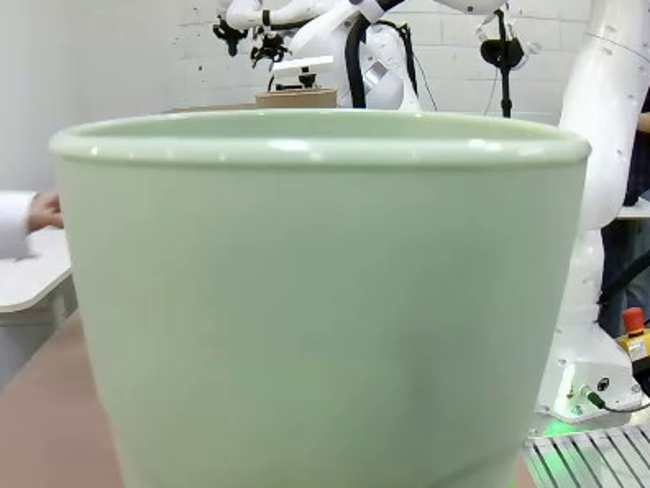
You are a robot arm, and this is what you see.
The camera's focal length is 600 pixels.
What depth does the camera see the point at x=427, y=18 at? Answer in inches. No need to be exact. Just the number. 122
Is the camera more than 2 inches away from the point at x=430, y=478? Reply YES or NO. YES
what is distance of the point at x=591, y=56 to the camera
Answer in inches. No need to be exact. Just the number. 24
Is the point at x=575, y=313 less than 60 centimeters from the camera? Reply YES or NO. NO
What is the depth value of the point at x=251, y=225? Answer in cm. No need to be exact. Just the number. 6
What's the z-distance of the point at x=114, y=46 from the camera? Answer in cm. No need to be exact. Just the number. 321
